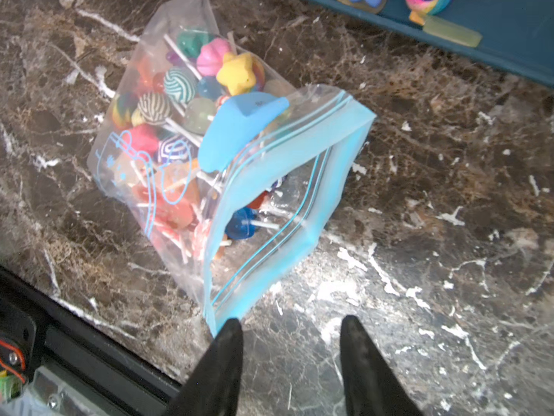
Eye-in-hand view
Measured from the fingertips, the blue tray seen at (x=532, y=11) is 7 inches away.
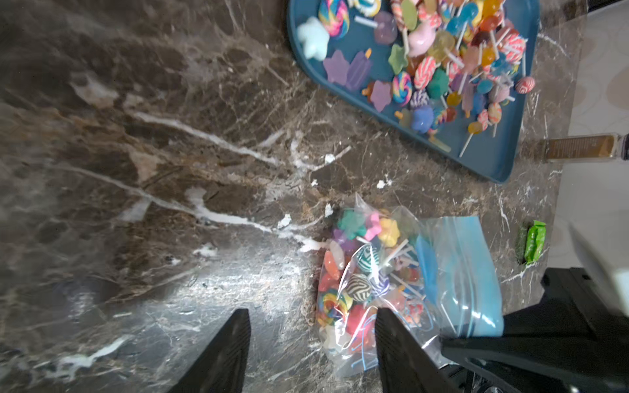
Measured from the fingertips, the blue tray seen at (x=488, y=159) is 13 inches away.
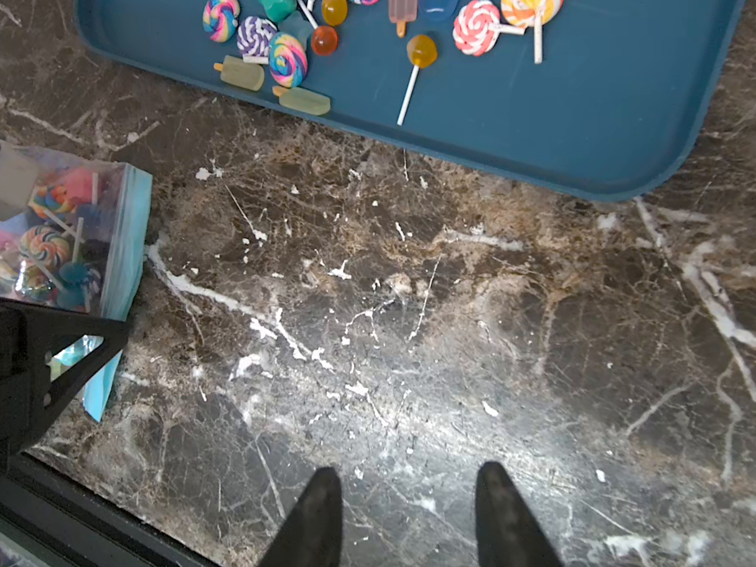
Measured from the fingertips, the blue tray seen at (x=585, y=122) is 7 inches away.
